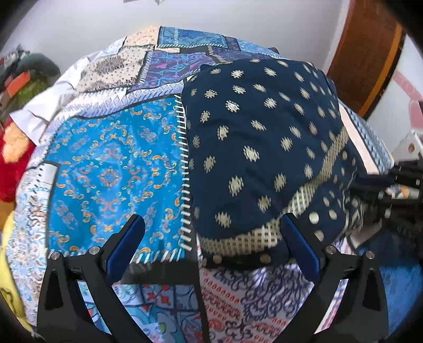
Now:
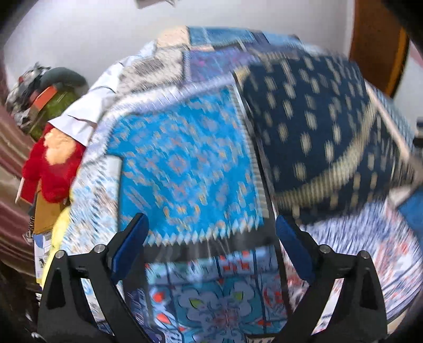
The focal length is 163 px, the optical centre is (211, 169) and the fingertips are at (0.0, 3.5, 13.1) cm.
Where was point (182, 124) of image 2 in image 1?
[121, 133]
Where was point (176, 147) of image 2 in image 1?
[111, 160]
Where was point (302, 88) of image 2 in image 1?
[252, 105]
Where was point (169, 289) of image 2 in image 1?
[97, 307]
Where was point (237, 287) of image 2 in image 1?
[160, 318]
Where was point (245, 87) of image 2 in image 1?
[186, 99]
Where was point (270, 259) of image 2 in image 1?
[189, 298]
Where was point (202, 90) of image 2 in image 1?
[148, 98]
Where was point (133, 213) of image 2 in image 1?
[61, 228]
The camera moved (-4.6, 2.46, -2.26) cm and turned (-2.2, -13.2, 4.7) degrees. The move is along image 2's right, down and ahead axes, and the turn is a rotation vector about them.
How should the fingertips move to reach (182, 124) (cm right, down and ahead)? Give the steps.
Match in image 1: (121, 133)
Lens distortion: too large to triangulate
Estimated depth ≈ 29.8 cm
Right of the camera ≈ -5.6 cm
Down from the camera ≈ -8.7 cm
Offset = (right, down, depth) - fingertips = (-5.6, -8.7, 29.8) - (0.0, 3.5, 13.1) = (-5.6, -12.2, 16.7) cm
Would closing now pinch that exact spot? no
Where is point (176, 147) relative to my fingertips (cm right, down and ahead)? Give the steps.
Match in image 1: (111, 160)
Lens distortion: too large to triangulate
Estimated depth ≈ 28.0 cm
Right of the camera ≈ -6.2 cm
Down from the camera ≈ -3.9 cm
Offset = (right, down, depth) - fingertips = (-6.2, -3.9, 28.0) - (0.0, 3.5, 13.1) = (-6.2, -7.4, 14.9) cm
Would closing now pinch that exact spot? no
